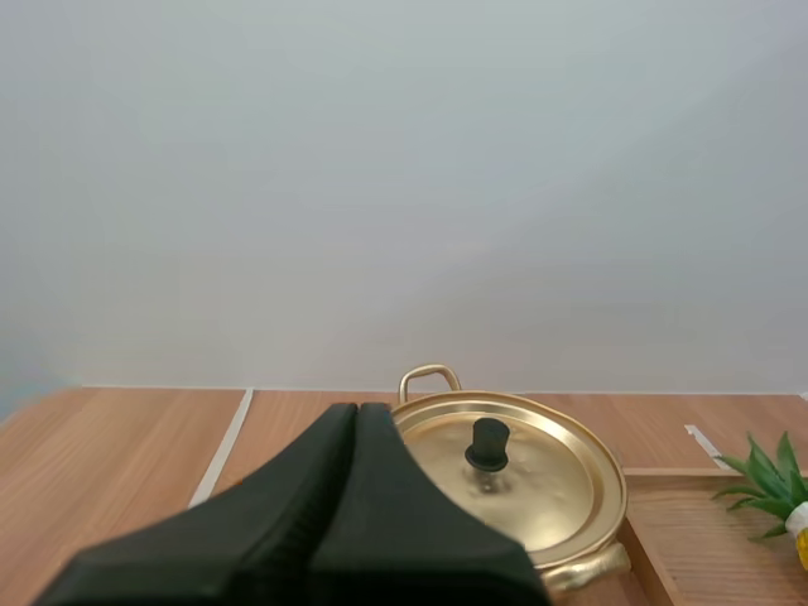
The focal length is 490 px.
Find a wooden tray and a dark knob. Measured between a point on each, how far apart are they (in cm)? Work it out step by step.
Wooden tray: at (695, 556), depth ≈ 33.0 cm
Dark knob: at (486, 455), depth ≈ 30.7 cm
Offset in the image plane ≈ 16.5 cm
Depth offset = 33.0 - 30.7 = 2.3 cm
Straight-line distance = √(offset in the image plane² + depth offset²) = √(16.5² + 2.3²) = 16.7 cm
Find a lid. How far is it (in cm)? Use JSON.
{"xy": [511, 460], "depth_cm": 31.9}
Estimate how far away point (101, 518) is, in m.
0.35
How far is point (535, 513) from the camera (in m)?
0.28
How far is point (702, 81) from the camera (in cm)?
41.8
